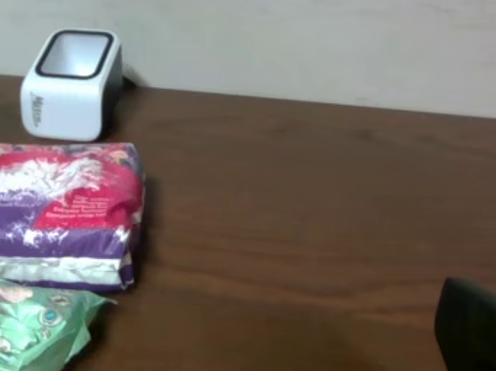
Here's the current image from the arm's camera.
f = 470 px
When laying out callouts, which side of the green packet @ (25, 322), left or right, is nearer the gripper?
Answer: Right.
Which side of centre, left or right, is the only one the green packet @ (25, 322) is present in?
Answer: Left.
